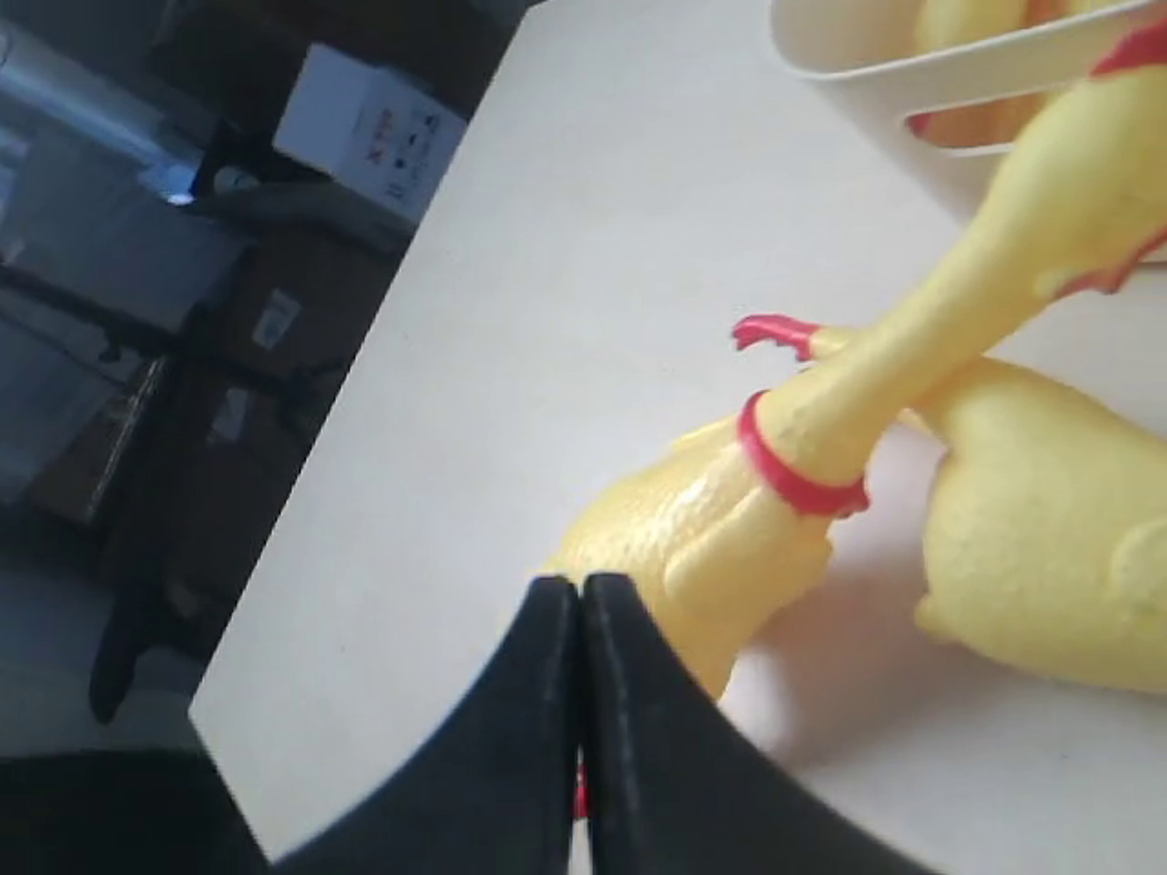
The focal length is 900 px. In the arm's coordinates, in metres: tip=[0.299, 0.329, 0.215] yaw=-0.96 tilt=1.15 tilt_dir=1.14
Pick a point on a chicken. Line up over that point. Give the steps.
Chicken: at (1047, 509)
Spot straight below the gripper: right of the picture
Offset right in the picture ≈ 0.015 m (measured in the arm's xy plane; from this camera angle, the point appears left of the landing spot)
Offset up in the picture ≈ 0.062 m
Picture right, in the arm's axes = (cos(yaw), sin(yaw)) = (cos(-0.96), sin(-0.96)) = (0.574, -0.819)
Picture up, in the arm's axes = (-sin(yaw), cos(yaw)) = (0.819, 0.574)
Move = offset right · picture right + offset up · picture up = 0.015 · (0.574, -0.819) + 0.062 · (0.819, 0.574) = (0.059, 0.023) m
Goal = tip + move = (0.299, 0.329) + (0.059, 0.023) = (0.358, 0.352) m
Distance to move = √(0.059² + 0.023²) = 0.063 m
Lined up before moving (within 0.02 m)? 0.063 ≥ 0.02, so no
